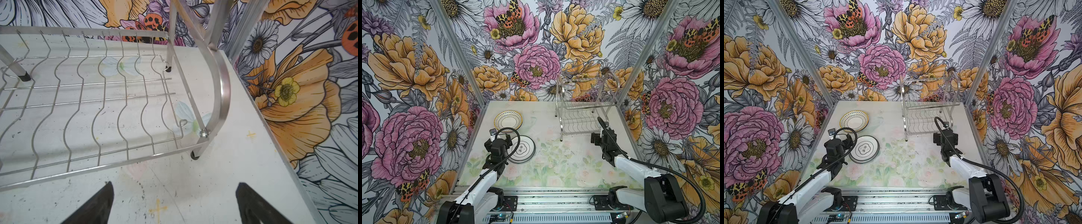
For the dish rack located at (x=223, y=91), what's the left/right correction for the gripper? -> 5cm to the right
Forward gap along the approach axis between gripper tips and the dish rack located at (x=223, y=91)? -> Around 6cm
